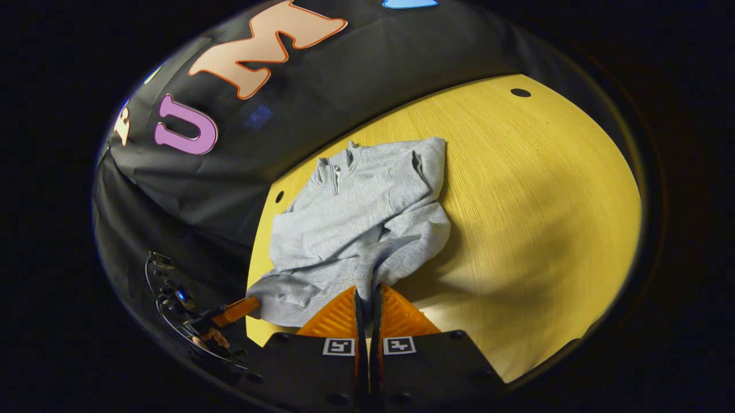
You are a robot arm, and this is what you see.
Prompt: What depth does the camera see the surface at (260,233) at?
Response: 23.6 inches.

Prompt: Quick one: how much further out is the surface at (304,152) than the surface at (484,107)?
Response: 10.1 inches.

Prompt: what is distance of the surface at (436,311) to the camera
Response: 7.8 inches.

